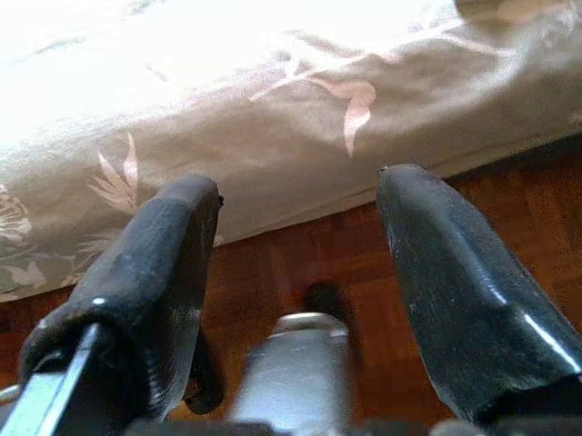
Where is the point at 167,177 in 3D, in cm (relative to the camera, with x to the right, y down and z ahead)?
(-10.1, -3.1, 30.8)

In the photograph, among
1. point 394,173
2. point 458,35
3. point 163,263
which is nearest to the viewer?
point 163,263

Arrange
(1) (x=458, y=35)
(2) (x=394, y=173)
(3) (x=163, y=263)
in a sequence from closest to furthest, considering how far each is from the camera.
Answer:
1. (3) (x=163, y=263)
2. (2) (x=394, y=173)
3. (1) (x=458, y=35)

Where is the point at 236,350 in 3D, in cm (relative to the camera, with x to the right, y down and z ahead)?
(-9.6, 25.6, 68.6)

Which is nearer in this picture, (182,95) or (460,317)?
(460,317)

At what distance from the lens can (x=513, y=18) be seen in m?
0.286

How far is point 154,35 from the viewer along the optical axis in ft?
0.954

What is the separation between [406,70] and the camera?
0.289 metres

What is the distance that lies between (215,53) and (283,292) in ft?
1.623

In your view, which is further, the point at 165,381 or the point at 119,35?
the point at 119,35

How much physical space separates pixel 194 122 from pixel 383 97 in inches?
6.06

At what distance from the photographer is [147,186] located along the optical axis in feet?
1.024

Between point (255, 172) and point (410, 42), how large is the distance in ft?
0.532

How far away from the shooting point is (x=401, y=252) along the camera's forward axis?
8.3cm

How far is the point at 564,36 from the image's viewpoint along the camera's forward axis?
0.293 m

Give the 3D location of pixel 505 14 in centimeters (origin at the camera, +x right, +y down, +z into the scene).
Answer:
(17.2, -15.8, 28.5)

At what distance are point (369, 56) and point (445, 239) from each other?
258mm

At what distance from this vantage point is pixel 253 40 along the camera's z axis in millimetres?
285

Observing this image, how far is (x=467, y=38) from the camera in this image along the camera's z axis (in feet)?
0.937

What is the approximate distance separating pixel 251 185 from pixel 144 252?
0.268 m

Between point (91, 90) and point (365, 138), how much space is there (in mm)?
226

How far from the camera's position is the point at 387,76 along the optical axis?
289mm

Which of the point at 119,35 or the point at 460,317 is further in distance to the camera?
the point at 119,35
